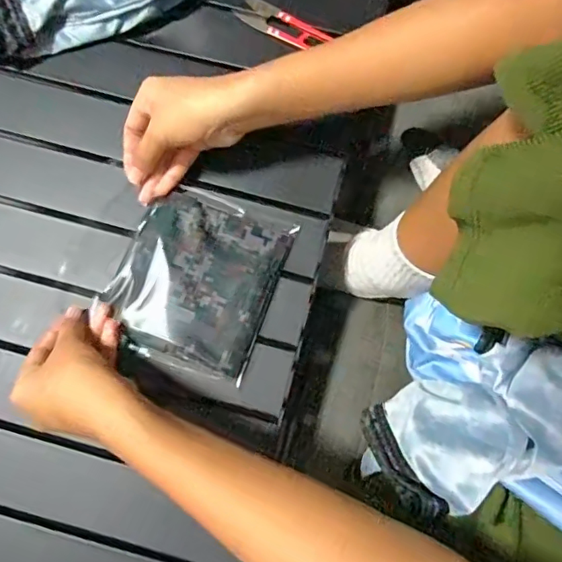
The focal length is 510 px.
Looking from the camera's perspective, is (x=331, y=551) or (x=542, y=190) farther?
(x=331, y=551)

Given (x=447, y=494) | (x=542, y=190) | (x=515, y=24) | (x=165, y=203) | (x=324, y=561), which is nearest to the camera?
(x=542, y=190)

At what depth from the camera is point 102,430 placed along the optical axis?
0.310 metres

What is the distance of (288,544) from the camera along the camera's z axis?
10.82 inches

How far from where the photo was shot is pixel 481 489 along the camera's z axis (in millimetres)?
368

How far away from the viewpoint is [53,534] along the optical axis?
0.405 metres

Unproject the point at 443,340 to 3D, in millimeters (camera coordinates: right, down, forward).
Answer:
(144, 50, 457)

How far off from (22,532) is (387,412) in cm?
29.8

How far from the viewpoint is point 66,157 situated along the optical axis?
450 millimetres

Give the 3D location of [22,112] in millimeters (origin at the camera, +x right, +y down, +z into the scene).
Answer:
(-235, -154, 454)

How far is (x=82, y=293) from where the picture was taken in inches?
16.96

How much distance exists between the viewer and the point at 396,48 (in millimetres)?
334

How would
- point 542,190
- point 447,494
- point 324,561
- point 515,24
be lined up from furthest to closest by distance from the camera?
point 447,494
point 515,24
point 324,561
point 542,190

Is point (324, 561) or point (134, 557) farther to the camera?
point (134, 557)

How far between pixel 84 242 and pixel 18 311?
0.252 ft

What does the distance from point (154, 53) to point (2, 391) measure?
0.325 metres

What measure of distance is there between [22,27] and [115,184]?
0.522 ft

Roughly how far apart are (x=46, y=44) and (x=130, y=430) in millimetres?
358

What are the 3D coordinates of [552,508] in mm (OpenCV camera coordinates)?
(189, 156, 368)

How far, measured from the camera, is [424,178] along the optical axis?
1.575 ft

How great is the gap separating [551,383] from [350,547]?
207 millimetres

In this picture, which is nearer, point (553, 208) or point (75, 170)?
point (553, 208)

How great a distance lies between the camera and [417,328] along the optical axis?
47.5 centimetres
